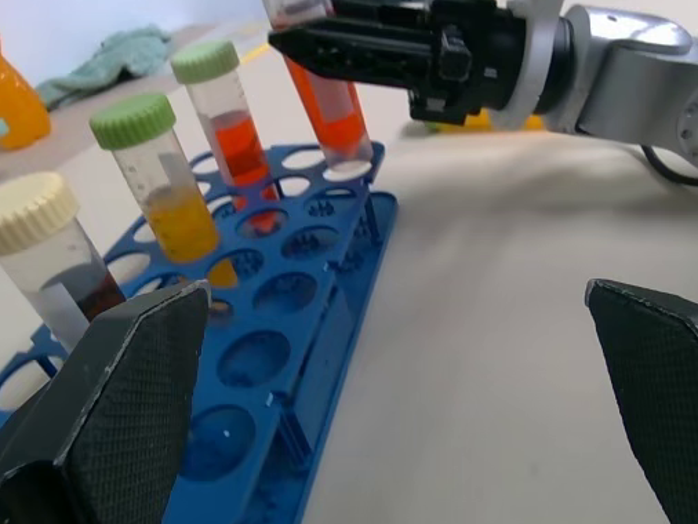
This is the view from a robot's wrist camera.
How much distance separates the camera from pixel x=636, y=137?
26.5 cm
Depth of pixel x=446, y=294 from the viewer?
26.6 cm
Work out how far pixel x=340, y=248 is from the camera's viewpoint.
23.8 cm
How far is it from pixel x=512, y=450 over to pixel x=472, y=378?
3.6 cm
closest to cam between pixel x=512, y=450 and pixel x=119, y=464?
pixel x=119, y=464
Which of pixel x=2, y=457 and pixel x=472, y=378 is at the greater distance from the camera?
pixel x=472, y=378
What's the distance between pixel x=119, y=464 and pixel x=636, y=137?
27.5 cm
